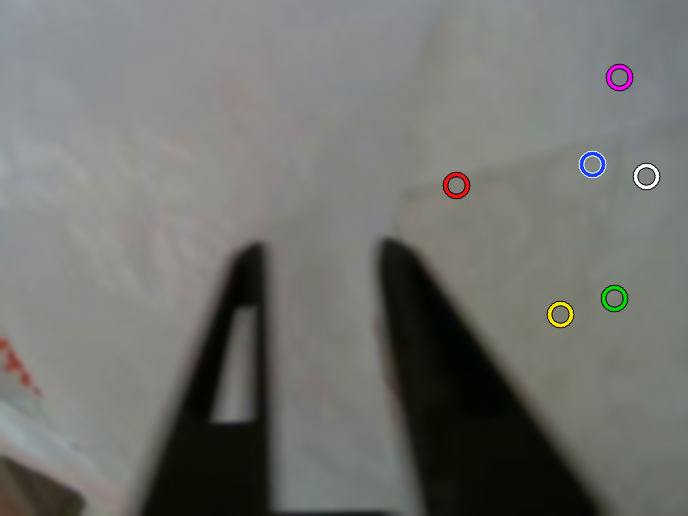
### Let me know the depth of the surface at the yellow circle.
approximately 35.9 centimeters

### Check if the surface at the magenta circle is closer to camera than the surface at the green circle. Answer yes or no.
yes

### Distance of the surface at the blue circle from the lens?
approximately 32.1 centimeters

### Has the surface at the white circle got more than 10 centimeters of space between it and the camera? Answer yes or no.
yes

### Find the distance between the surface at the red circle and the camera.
approximately 32.7 centimeters

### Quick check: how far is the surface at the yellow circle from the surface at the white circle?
approximately 9.2 centimeters

